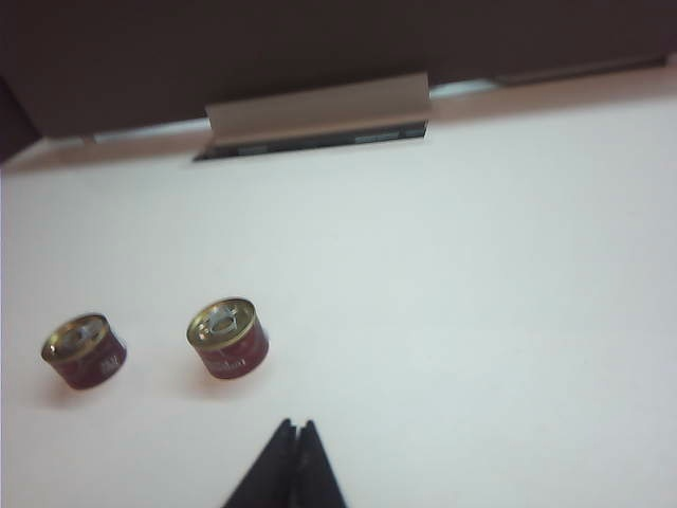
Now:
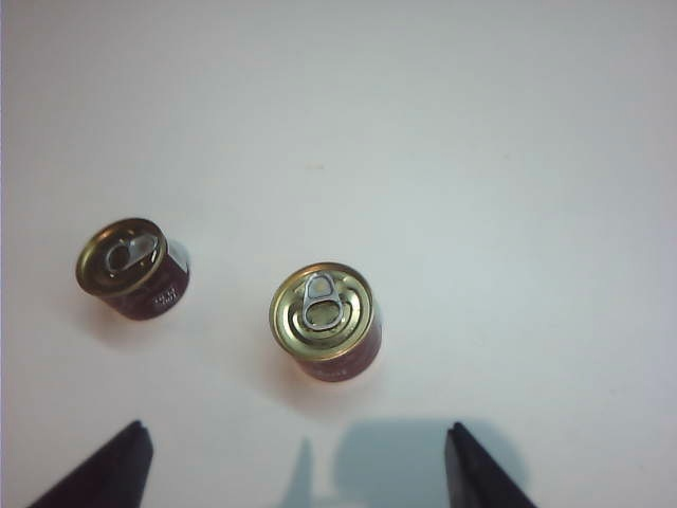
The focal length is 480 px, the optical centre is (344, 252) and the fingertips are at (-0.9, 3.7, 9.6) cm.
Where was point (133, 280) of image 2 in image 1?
[86, 346]
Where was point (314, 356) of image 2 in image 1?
[218, 345]
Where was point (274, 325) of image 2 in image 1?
[191, 338]
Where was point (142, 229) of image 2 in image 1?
[91, 319]
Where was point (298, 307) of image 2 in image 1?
[207, 326]
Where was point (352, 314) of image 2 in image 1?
[241, 321]
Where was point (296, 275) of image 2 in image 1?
[204, 311]
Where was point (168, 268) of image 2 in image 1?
[111, 340]
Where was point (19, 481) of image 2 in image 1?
out of view
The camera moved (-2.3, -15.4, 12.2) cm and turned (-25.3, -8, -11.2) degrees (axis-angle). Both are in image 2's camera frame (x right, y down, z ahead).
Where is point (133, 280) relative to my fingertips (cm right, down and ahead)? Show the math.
In image 1: (86, 346)
Lens distortion: small
Without the rotation = (86, 346) rotated by (25.3, 8, 11.2) degrees = (168, 87)
Shift in y = 87 - 280 = -193 px
Pixels from centre = 87 - 252 = -165 px
Depth = (focal length · move down - pixels from centre · move ahead) / shift = (480 · (-15.4) - (-165) · 12.2) / (-193) = (-7392 - (-2013)) / (-193) = -5379 / (-193) = 27.9 cm
Right of the camera = (x - centre x) · depth / focal length = (133 - 344) · 27.9 / 480 = -12.3 cm
Down from the camera = (y - centre y) · depth / focal length = (280 - 252) · 27.9 / 480 = 1.6 cm
Offset = (right, down, depth) - fingertips = (-12.3, 1.6, 27.9) - (-0.9, 3.7, 9.6) = (-11.4, -2.1, 18.3) cm
Is that point where the fingertips would close? no
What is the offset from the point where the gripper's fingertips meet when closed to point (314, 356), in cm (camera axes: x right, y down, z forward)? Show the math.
In image 1: (218, 345)
Lens distortion: small
Without the rotation = (218, 345) rotated by (25.3, 8, 11.2) degrees = (292, 111)
Shift in y = 111 - 356 = -245 px
Pixels from centre = 111 - 252 = -141 px
Depth = (focal length · move down - pixels from centre · move ahead) / shift = (480 · (-15.4) - (-141) · 12.2) / (-245) = (-7392 - (-1720.2)) / (-245) = -5671.8 / (-245) = 23.2 cm
Right of the camera = (x - centre x) · depth / focal length = (314 - 344) · 23.2 / 480 = -1.4 cm
Down from the camera = (y - centre y) · depth / focal length = (356 - 252) · 23.2 / 480 = 5.0 cm
Offset = (right, down, depth) - fingertips = (-1.4, 5.0, 23.2) - (-0.9, 3.7, 9.6) = (-0.5, 1.3, 13.6) cm
Is that point where the fingertips would close? no
